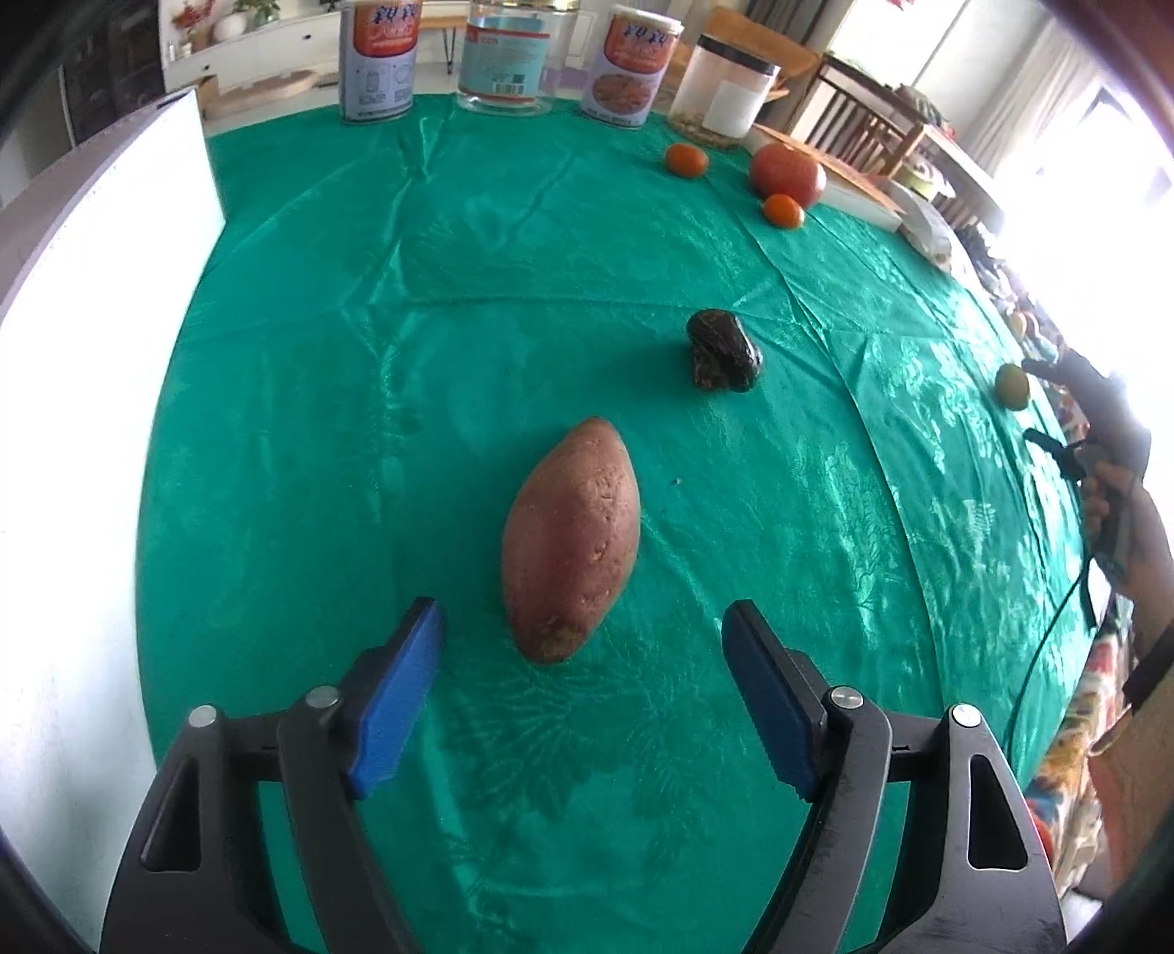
### Out of the green cloth and the sweet potato, which one is the farther away?
The green cloth, I'd say.

### Planning a pinch grasp on the sweet potato: how wide is it? Roughly is fine.
Around 38 millimeters across.

### Need to know how long the sweet potato is before moving on. Roughly is fine.
71 millimeters or so.

### Compute the depth of the big tomato in camera coordinates. Roughly is fine.
The depth is 278 millimeters.

